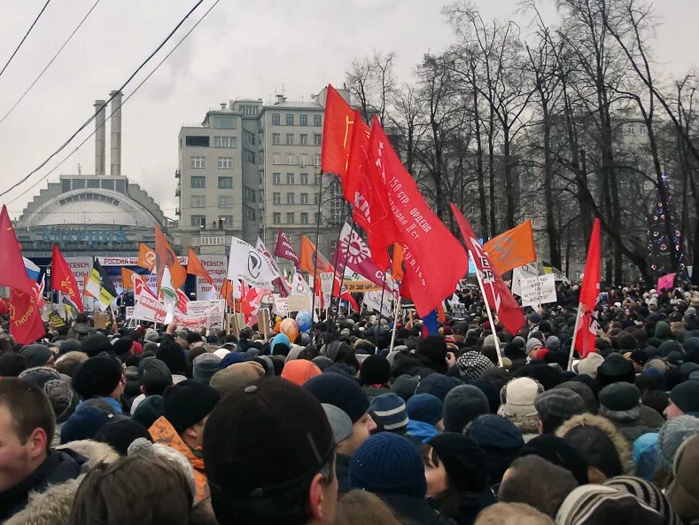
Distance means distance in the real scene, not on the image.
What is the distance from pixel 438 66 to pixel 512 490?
36.7 metres

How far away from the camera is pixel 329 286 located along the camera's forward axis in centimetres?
2028

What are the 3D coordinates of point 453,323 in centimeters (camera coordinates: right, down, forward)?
(229, 135, 1905)

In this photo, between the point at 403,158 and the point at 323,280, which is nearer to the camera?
the point at 323,280

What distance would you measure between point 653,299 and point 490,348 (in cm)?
1478

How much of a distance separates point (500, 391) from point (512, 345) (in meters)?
4.10

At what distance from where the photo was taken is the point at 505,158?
125 ft

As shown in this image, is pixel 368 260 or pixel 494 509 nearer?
pixel 494 509

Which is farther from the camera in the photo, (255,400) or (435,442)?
(435,442)

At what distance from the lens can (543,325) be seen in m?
15.2

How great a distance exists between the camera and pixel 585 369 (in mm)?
7553

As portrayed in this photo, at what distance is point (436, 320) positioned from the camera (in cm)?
1054

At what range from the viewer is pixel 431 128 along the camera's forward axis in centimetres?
4148

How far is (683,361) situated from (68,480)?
7.17 m

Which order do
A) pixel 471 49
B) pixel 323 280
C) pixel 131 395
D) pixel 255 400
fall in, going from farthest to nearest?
pixel 471 49
pixel 323 280
pixel 131 395
pixel 255 400

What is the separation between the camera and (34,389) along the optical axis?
10.3 feet

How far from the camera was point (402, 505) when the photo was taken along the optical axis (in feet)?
10.3

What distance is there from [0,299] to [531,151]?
88.1ft

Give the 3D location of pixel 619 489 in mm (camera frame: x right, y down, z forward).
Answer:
(883, 743, 2832)

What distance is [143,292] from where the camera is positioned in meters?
17.4

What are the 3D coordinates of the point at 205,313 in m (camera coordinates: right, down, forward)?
(-2.93, 1.04, 17.29)

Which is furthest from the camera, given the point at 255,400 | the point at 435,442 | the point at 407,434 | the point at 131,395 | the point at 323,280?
the point at 323,280

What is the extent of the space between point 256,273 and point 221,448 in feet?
56.2
